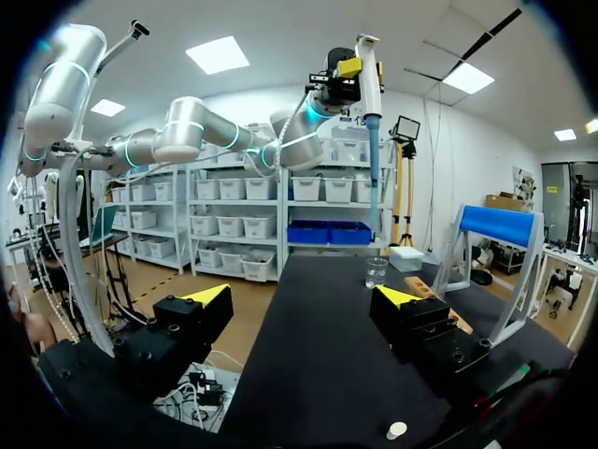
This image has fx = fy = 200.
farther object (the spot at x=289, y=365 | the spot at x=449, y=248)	spot at x=449, y=248
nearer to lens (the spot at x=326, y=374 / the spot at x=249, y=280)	spot at x=326, y=374
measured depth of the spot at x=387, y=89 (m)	2.2
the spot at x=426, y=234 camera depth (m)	2.4
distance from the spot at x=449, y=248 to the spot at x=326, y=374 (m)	0.5
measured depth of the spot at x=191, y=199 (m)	2.1
